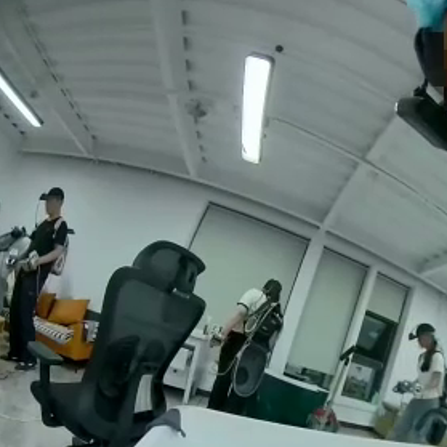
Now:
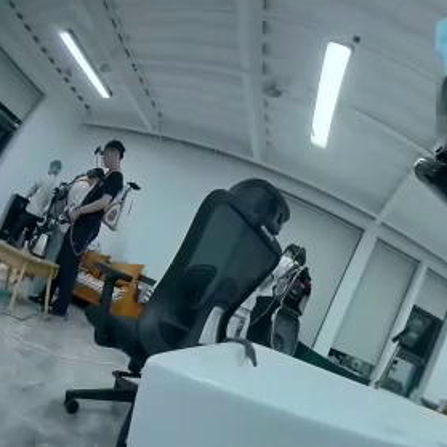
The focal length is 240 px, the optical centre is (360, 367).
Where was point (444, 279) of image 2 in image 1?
[395, 281]
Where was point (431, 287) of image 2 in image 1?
[383, 290]
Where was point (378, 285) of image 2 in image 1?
[330, 293]
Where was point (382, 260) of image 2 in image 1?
[331, 267]
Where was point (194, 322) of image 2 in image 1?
[127, 393]
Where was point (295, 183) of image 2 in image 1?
[234, 197]
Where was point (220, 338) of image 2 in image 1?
[155, 403]
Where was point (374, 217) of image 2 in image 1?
[318, 225]
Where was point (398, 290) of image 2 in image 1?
[349, 296]
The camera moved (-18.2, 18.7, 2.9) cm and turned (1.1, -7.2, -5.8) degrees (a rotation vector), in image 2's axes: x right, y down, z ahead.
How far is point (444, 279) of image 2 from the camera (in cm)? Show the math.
Match in image 1: (395, 281)
Lens distortion: too large to triangulate
Depth by eye ≈ 371.1 cm
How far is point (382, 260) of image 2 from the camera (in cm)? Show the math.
Match in image 1: (331, 267)
Lens distortion: too large to triangulate
Depth by eye ≈ 338.4 cm
